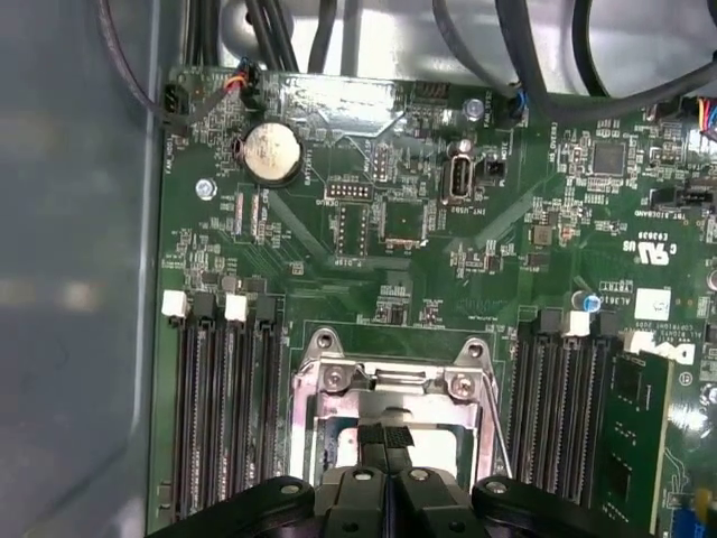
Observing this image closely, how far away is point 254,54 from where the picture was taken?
0.572 feet

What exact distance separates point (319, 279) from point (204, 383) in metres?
0.058

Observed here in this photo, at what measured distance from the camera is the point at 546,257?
0.165m

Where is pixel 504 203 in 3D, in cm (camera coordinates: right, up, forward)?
(5.5, 2.6, 16.5)

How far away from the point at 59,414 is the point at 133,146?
3.35 inches

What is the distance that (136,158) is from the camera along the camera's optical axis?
14.8cm

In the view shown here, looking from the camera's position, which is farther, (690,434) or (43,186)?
(690,434)

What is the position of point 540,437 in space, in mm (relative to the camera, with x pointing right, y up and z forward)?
(69, -62, 167)

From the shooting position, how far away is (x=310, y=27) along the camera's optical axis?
0.176m

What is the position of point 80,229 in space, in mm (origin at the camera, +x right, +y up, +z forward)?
(-76, 12, 120)

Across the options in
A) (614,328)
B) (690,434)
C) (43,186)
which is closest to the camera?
(43,186)

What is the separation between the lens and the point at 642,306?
167mm

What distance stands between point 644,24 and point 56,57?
0.206m

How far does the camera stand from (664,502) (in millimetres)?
172

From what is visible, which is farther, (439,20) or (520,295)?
(520,295)

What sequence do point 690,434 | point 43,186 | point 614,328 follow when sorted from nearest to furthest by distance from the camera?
point 43,186, point 614,328, point 690,434

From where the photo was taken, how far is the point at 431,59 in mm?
175

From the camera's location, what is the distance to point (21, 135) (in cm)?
9.6

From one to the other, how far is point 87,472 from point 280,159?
0.116m

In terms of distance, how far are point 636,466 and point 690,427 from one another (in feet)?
0.148

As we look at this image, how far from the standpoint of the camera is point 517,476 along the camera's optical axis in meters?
0.167

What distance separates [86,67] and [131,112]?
26 millimetres

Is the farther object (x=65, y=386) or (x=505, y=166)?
(x=505, y=166)
